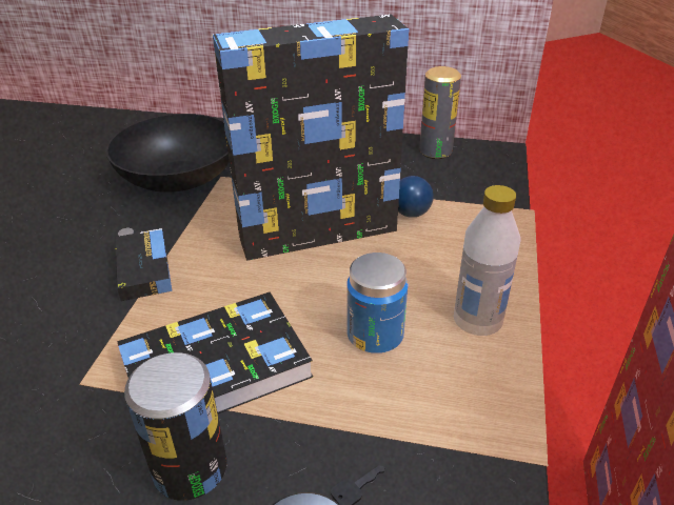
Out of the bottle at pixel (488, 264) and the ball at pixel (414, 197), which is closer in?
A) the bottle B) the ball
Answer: A)
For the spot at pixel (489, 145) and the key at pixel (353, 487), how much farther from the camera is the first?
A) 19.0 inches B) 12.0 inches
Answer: A)
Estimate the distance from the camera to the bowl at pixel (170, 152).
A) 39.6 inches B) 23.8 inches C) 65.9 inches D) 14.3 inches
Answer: A)
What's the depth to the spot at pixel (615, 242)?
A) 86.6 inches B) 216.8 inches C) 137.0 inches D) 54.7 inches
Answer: A)
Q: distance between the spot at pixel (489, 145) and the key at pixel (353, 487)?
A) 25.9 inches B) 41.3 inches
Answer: A)
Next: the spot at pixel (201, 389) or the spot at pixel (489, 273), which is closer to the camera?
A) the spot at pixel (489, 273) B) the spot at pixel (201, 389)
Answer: B)
